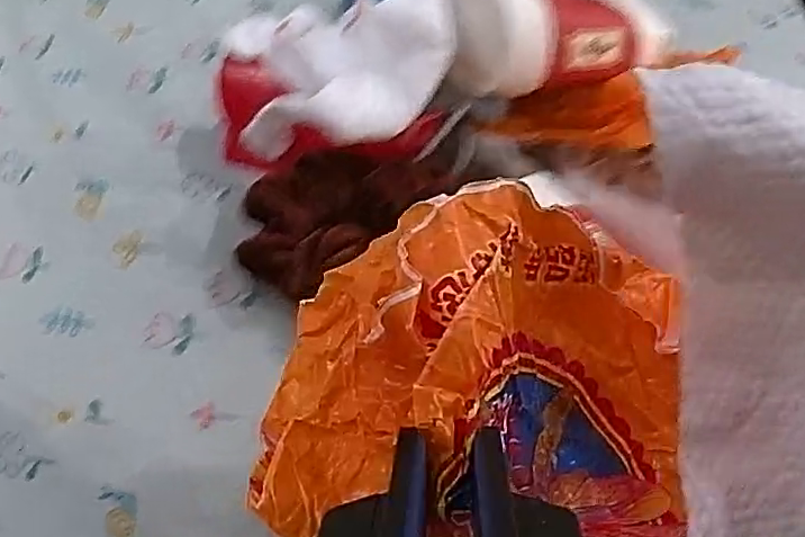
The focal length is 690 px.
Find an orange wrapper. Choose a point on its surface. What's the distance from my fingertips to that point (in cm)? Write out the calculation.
Where the fingertips would meet: at (447, 449), depth ≈ 13.1 cm
Orange wrapper: at (513, 368), depth ≈ 13.6 cm
Ahead = object depth - fingertip depth = 13.6 - 13.1 = 0.5 cm
Right of the fingertips ≈ 1.3 cm
Down from the fingertips ≈ -1.5 cm
Distance = √(ahead² + right² + down²) = √(0.5² + 1.3² + (-1.5)²) = 2.0 cm
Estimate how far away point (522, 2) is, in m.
0.239
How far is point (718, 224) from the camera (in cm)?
13.5
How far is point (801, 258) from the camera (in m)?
0.131
